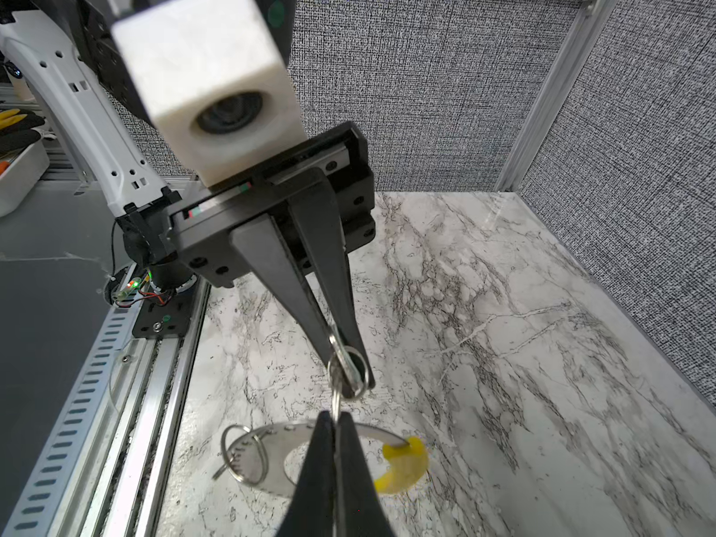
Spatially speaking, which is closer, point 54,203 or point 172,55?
point 172,55

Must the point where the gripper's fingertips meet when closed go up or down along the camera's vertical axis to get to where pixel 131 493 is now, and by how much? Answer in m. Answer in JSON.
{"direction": "down", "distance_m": 0.168}

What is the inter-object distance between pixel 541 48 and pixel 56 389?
99.1 cm

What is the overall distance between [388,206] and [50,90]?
56.4 cm

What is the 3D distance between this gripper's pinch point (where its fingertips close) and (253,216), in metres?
0.08

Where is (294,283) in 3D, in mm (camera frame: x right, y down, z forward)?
(-26, 6, 123)

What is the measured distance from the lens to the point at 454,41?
60.5cm

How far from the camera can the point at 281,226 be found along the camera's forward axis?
0.14 meters

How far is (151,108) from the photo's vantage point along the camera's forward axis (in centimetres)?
5.9

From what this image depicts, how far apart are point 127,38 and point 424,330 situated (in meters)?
0.47

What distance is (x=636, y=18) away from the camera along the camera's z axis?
55.0cm

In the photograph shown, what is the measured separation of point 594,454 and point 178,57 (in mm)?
529

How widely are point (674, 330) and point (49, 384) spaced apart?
2.989 ft

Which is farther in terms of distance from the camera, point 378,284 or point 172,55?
point 378,284

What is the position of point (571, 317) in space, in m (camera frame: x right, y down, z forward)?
(0.359, 0.077, 0.537)

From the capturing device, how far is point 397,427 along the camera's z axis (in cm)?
38.0

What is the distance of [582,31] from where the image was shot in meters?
0.62

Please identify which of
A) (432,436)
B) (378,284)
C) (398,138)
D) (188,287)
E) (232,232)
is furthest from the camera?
(398,138)

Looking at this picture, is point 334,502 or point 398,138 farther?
point 398,138

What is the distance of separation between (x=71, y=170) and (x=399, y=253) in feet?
2.47

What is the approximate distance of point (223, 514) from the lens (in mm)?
300

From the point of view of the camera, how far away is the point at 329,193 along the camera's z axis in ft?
0.42

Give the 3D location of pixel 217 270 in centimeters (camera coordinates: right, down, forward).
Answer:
(-7.5, 0.1, 15.5)

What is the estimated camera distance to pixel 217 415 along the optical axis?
357 millimetres

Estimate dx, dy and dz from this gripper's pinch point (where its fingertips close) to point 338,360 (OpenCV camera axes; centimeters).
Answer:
(0.0, -1.3, 2.4)

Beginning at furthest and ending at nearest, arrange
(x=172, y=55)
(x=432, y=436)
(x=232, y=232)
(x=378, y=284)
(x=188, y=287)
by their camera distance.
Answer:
1. (x=378, y=284)
2. (x=188, y=287)
3. (x=432, y=436)
4. (x=232, y=232)
5. (x=172, y=55)

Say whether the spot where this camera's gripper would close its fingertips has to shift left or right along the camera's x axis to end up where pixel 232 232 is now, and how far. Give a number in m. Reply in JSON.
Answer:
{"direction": "left", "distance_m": 0.046}
